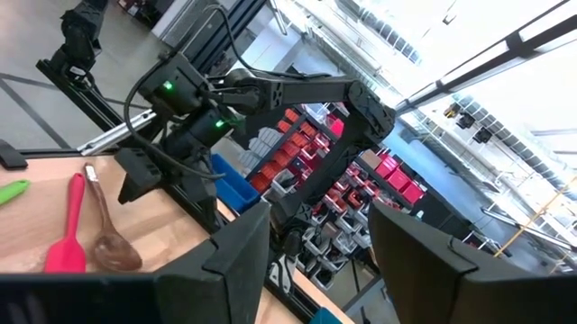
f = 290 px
- the red spatula side relative to gripper (left/right): Left.
- the green utensil left/right of gripper: Left.
- the green utensil range from camera: 34.2 cm.
- lens-to-red spatula distance: 32.8 cm.
- Image vertical correction to aim the jaws at the red spatula: Down.
